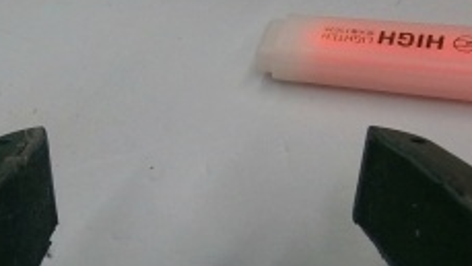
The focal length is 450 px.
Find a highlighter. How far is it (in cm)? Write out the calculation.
Pixel: (446, 62)
Endpoints: (437, 98), (440, 26)
Apparent span = sqrt((440 - 437)^2 + (98 - 26)^2) = 72 px
Real span ≈ 2.3 cm
Distance from the camera = focal length * real span / apparent span = 450 * 2.3 / 72 = 14.4 cm
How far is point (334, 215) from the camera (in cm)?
12.9
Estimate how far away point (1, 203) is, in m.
0.080
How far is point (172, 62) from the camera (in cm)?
18.4
